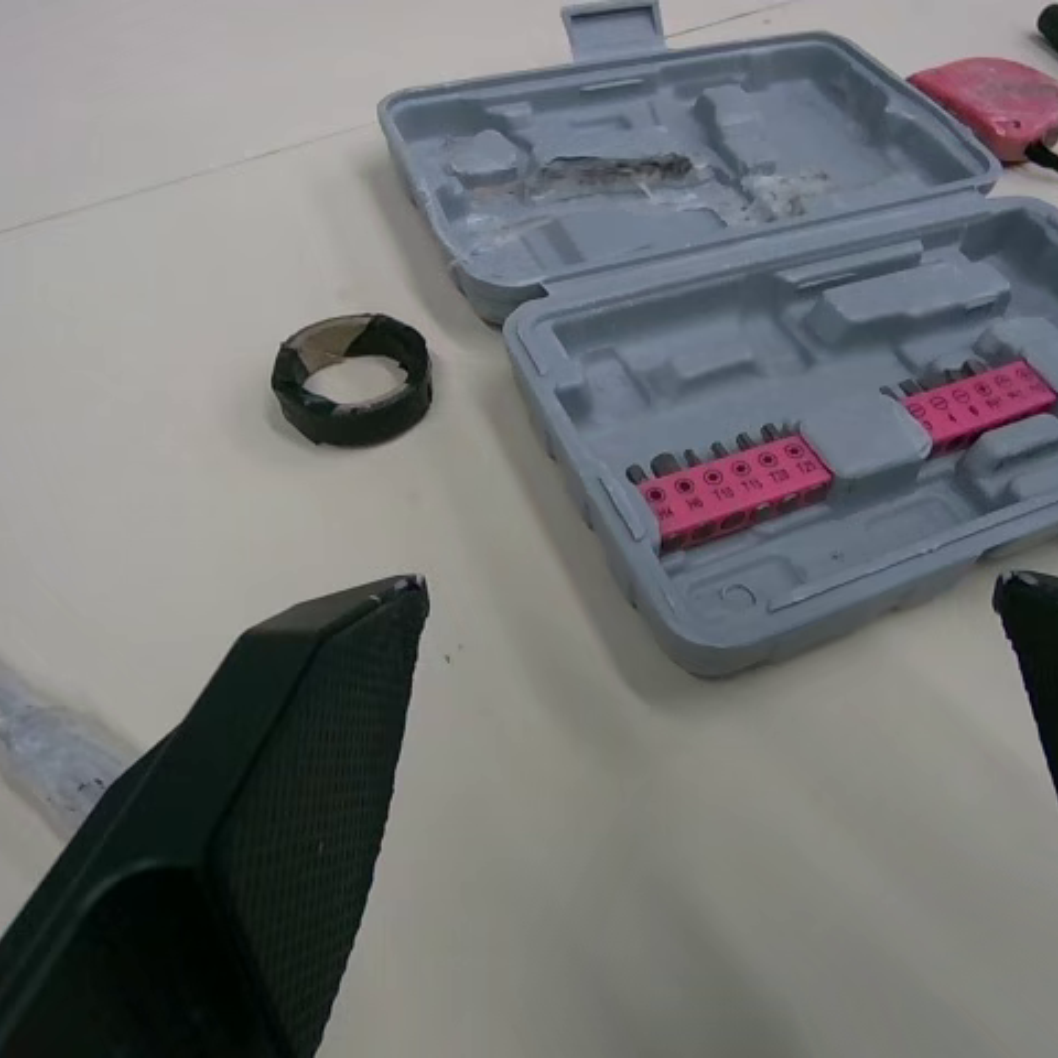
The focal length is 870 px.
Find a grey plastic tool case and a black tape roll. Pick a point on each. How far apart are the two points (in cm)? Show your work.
Grey plastic tool case: pixel (730, 241), depth: about 26.8 cm
Black tape roll: pixel (338, 340), depth: about 25.3 cm
Difference across the image: about 12.1 cm
Depth difference = 26.8 - 25.3 = 1.5 cm
Total distance = sqrt(difference across the image^2 + depth difference^2) = sqrt(12.1^2 + 1.5^2) = 12.2 cm
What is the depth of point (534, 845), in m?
0.173
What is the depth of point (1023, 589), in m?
0.097
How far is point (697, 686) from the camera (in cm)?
19.6
